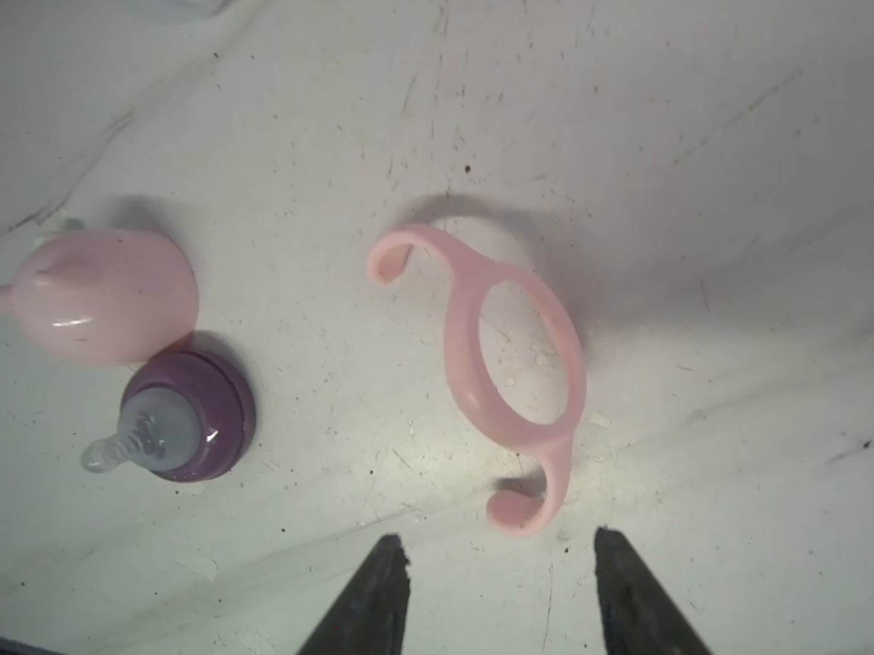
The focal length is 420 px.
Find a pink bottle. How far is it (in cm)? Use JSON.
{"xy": [100, 297], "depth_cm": 18.9}
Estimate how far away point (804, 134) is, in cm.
16.5
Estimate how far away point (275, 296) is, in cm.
21.8
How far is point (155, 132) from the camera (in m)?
0.22
